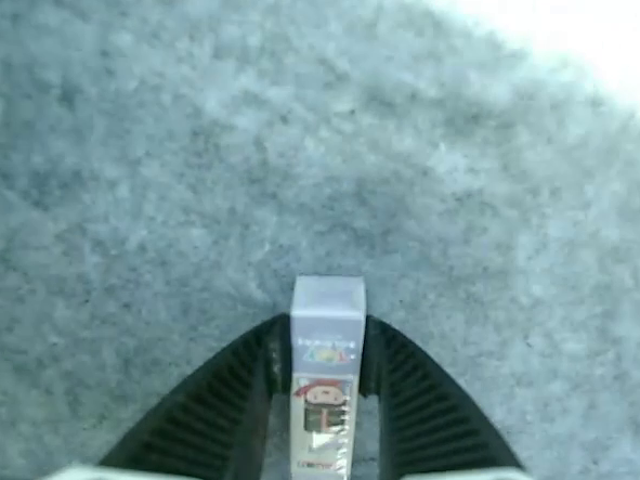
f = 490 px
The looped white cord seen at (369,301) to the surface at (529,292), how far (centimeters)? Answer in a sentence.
I can't spot any looped white cord.
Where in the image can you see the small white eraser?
(325,381)
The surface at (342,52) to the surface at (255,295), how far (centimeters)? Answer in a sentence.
The Euclidean distance from the surface at (342,52) to the surface at (255,295) measures 6.0 centimetres.
